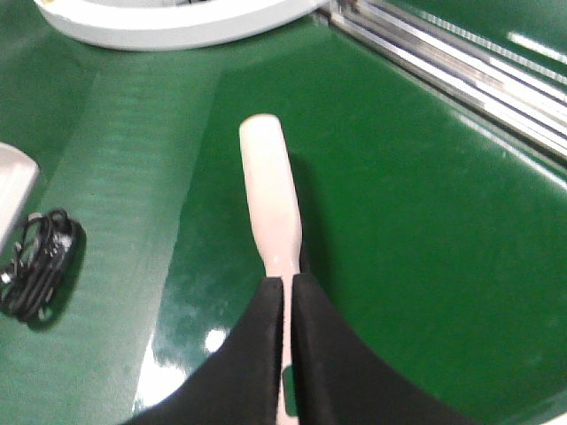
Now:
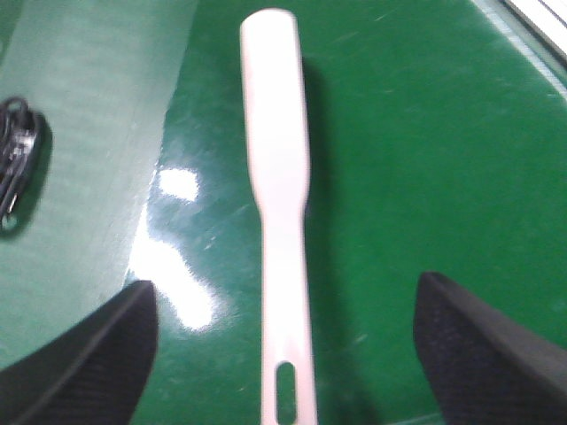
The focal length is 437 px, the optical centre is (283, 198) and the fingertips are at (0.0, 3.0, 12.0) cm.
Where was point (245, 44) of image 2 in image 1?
[242, 141]
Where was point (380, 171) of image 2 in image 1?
[367, 229]
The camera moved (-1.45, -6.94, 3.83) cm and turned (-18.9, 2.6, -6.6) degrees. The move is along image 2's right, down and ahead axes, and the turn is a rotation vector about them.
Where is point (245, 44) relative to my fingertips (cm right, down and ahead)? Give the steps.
Match in image 1: (242, 141)
Lens distortion: small
With the camera's turn undone = (242, 141) rotated by (18.9, -2.6, 6.6) degrees = (233, -25)
Disparity in y = -25 - 44 = -69 px
Pixels from centre = -25 - 198 = -223 px
Depth = (focal length · move down - pixels from centre · move ahead) / disparity = (437 · (-6.94) - (-223) · 3.83) / (-69) = (-3032.78 - (-854.09)) / (-69) = -2178.69 / (-69) = 31.6 cm
Right of the camera = (x - centre x) · depth / focal length = (245 - 283) · 31.6 / 437 = -2.7 cm
Down from the camera = (y - centre y) · depth / focal length = (44 - 198) · 31.6 / 437 = -11.1 cm
Offset = (right, down, depth) - fingertips = (-2.7, -11.1, 31.6) - (0.0, 3.0, 12.0) = (-2.7, -14.1, 19.6) cm
Between the fingers? no
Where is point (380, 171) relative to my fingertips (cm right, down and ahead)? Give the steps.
Match in image 1: (367, 229)
Lens distortion: small
With the camera's turn undone = (367, 229) rotated by (18.9, -2.6, 6.6) degrees = (353, 92)
Disparity in y = 92 - 171 = -79 px
Pixels from centre = 92 - 198 = -106 px
Depth = (focal length · move down - pixels from centre · move ahead) / disparity = (437 · (-6.94) - (-106) · 3.83) / (-79) = (-3032.78 - (-405.98)) / (-79) = -2626.8 / (-79) = 33.3 cm
Right of the camera = (x - centre x) · depth / focal length = (380 - 283) · 33.3 / 437 = 7.4 cm
Down from the camera = (y - centre y) · depth / focal length = (171 - 198) · 33.3 / 437 = -2.1 cm
Offset = (right, down, depth) - fingertips = (7.4, -2.1, 33.3) - (0.0, 3.0, 12.0) = (7.4, -5.1, 21.3) cm
Between the fingers? no
